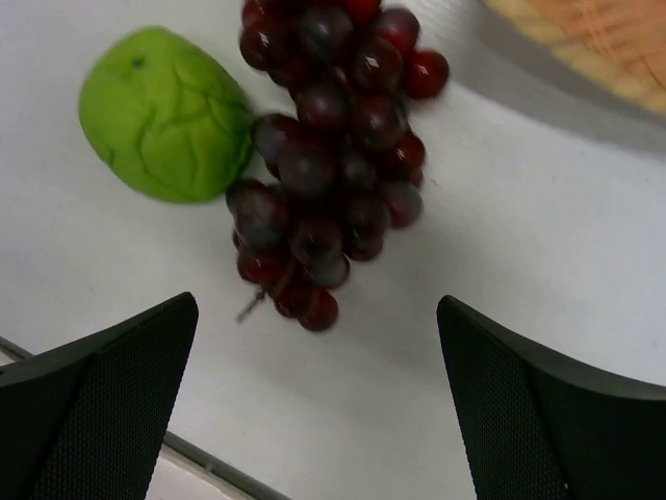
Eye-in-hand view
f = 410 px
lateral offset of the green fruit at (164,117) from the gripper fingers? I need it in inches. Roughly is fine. Left by 2 in.
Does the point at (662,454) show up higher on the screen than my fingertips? No.
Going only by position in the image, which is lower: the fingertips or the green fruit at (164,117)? The fingertips.
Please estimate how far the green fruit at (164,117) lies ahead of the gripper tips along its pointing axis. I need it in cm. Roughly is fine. Approx. 6 cm.
